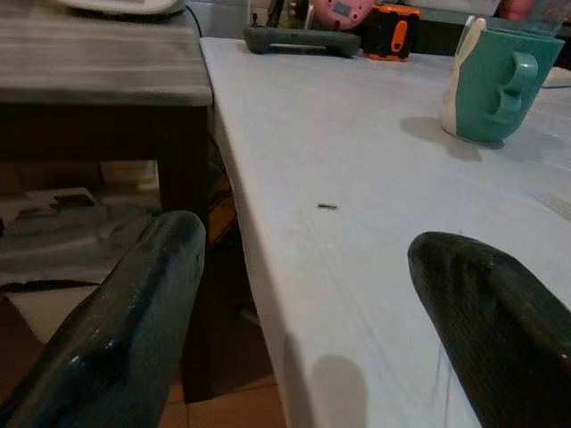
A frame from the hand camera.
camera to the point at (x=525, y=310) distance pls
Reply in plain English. Seen from the camera, the point at (x=525, y=310) lies at a depth of 63 millimeters.
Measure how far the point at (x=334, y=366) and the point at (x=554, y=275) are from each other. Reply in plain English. The actual distance between the point at (x=334, y=366) and the point at (x=554, y=275) is close to 141 millimeters.
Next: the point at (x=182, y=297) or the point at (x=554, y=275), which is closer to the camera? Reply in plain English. Between the point at (x=182, y=297) and the point at (x=554, y=275), the one that comes first in depth is the point at (x=182, y=297).
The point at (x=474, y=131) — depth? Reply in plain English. The estimated depth of the point at (x=474, y=131) from the camera is 335 millimeters.
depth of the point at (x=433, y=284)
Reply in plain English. The distance from the camera to the point at (x=433, y=284) comes out to 91 millimeters.
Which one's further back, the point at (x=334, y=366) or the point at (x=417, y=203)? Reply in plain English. Comparing the point at (x=334, y=366) with the point at (x=417, y=203), the object at greater depth is the point at (x=417, y=203).
